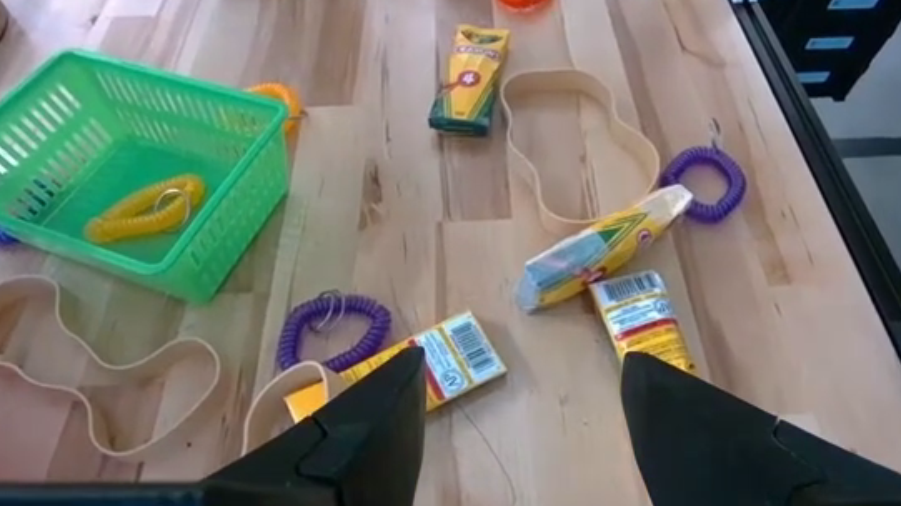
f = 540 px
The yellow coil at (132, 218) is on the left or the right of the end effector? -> left
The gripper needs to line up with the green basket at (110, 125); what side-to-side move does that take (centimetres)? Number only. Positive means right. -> -24.0
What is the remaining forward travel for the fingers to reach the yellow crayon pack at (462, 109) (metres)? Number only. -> 0.255
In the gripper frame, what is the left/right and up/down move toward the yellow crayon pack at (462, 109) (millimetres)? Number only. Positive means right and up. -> [-19, 46]
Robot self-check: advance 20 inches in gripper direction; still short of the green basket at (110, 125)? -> No.
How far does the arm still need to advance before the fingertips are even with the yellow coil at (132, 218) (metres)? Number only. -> 0.198
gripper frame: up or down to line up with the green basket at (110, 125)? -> up
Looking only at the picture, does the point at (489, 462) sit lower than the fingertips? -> Yes.
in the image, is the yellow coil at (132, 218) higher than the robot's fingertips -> Yes.
